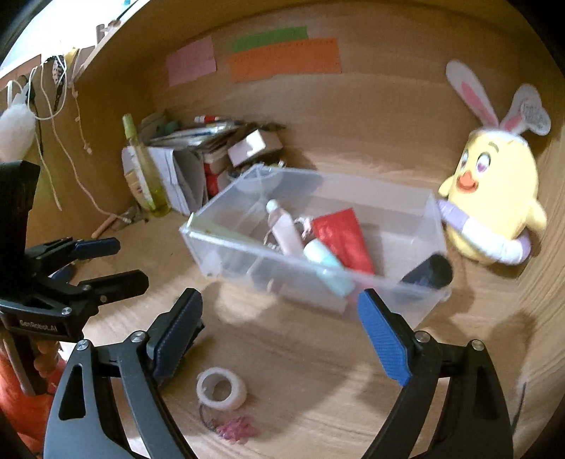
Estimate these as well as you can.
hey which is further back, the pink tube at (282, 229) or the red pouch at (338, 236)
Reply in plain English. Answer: It's the pink tube.
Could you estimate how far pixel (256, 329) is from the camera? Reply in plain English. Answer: Looks like 0.204 m.
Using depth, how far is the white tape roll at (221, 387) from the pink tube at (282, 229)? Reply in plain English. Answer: Close to 0.207 m.
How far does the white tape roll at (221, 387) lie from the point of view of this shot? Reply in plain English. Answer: The depth is 0.158 m.
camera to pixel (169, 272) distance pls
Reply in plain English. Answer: It's 0.278 m away.
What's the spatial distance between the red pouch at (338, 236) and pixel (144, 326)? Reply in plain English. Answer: 0.262 m or so.
